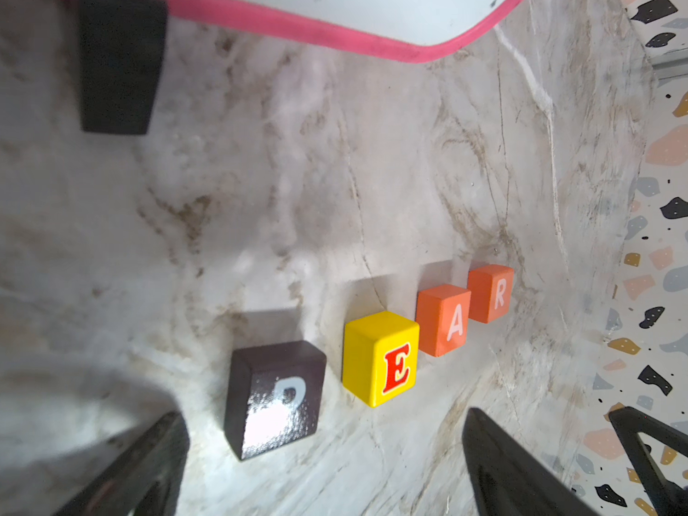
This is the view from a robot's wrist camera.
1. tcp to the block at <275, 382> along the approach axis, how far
0.8 centimeters.
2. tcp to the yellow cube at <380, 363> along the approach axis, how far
2.8 centimeters.
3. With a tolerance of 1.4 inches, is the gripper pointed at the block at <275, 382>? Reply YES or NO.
YES.
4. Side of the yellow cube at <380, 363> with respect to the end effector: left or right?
Right.
